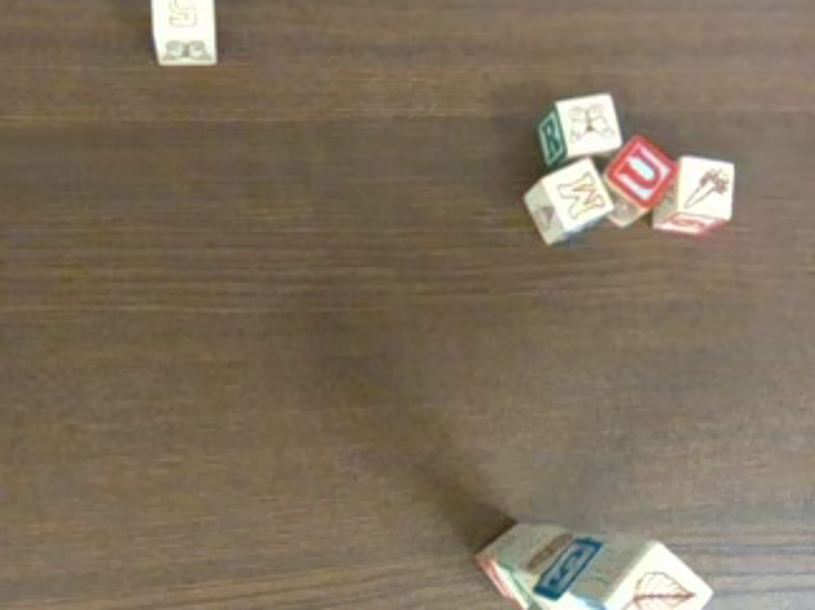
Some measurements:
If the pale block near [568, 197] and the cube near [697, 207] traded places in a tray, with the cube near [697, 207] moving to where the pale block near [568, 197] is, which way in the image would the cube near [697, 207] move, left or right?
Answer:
left
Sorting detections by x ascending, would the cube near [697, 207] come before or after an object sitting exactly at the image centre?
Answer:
after
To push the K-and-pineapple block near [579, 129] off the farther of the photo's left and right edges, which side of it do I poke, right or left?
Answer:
right
